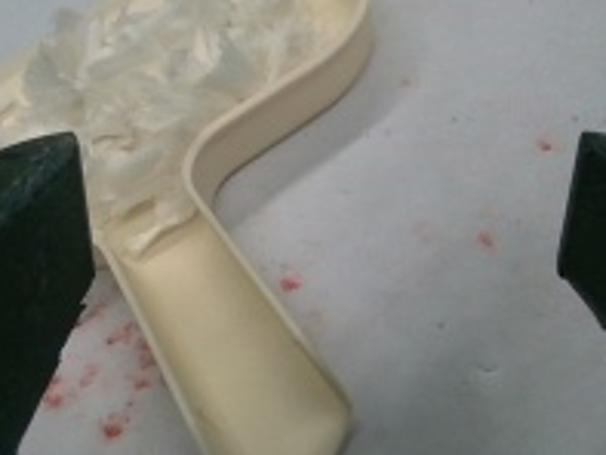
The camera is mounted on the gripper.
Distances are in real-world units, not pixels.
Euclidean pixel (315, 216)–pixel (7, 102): 11.9 cm
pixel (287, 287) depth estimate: 15.6 cm
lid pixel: not in frame
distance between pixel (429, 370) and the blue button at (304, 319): blue button not found
